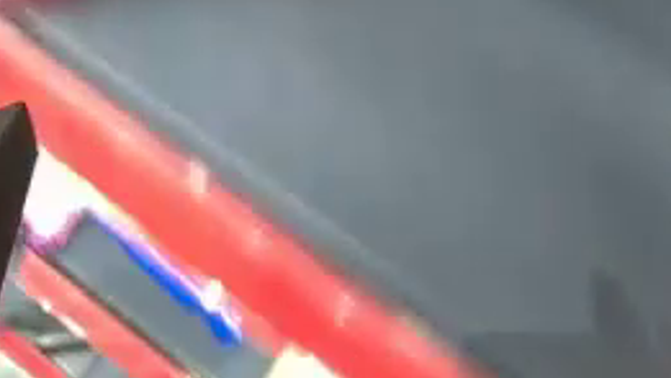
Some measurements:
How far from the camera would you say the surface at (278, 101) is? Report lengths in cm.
Close to 30.2 cm.
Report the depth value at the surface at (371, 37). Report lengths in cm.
It's about 32.0 cm away.
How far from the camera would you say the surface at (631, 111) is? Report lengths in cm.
I'd estimate 31.6 cm.
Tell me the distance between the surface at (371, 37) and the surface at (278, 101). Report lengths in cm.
They're about 4.6 cm apart.
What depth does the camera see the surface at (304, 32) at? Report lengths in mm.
I'd estimate 318 mm.
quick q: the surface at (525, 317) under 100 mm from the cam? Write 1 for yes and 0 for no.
0
